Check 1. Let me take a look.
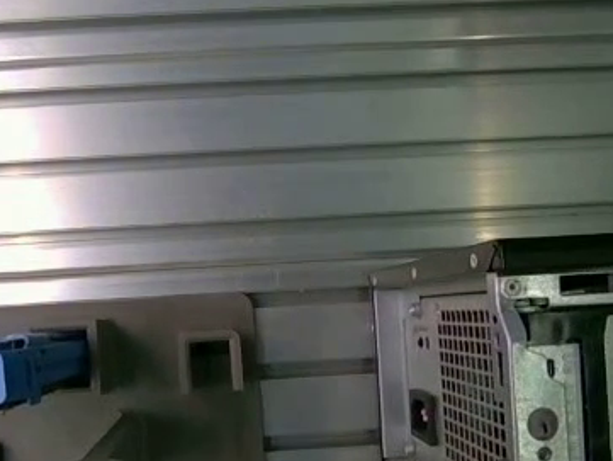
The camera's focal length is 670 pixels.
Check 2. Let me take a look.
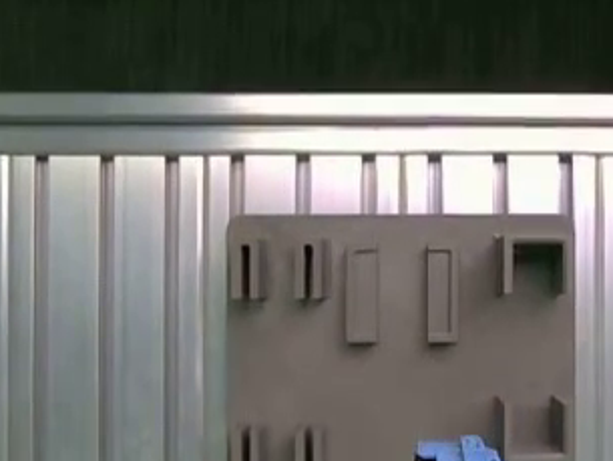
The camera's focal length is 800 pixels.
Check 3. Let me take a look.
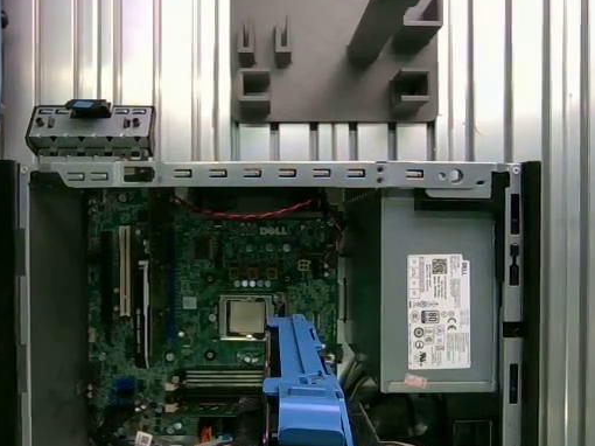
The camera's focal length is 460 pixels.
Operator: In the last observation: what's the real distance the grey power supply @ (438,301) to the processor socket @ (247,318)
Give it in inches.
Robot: 7.6
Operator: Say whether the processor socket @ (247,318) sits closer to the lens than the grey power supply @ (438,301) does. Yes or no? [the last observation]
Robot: No.
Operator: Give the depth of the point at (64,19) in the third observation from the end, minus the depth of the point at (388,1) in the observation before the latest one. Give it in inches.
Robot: -37.6
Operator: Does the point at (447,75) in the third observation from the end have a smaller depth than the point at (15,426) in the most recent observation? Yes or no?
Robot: No.
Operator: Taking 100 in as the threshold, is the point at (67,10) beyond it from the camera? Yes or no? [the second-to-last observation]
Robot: No.
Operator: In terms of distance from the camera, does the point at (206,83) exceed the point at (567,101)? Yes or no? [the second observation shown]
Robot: Yes.
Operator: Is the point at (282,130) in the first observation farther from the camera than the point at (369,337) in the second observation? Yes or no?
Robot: No.
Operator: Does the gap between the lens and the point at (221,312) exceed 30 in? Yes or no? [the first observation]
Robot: No.
